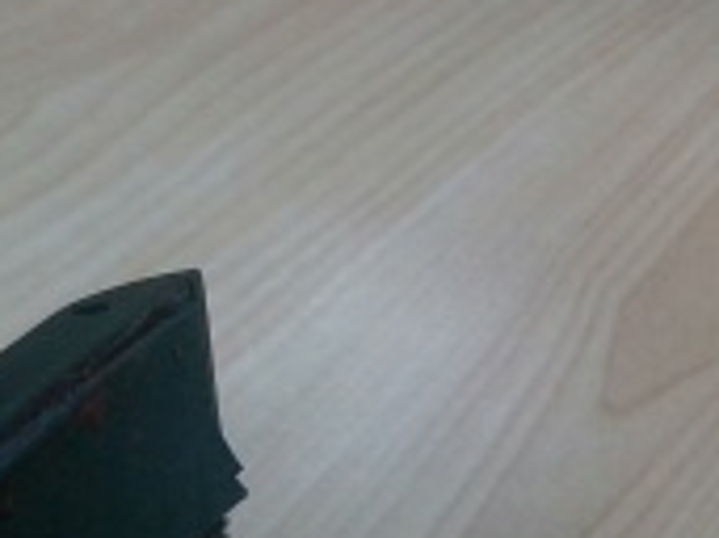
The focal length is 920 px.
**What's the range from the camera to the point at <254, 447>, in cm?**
14.3 centimeters

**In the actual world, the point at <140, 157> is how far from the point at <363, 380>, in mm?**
70 millimeters

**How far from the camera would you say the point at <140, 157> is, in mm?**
190 millimeters

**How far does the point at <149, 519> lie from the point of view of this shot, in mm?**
82 millimeters

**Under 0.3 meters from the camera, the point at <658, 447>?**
yes

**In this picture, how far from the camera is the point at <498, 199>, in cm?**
17.8 centimeters

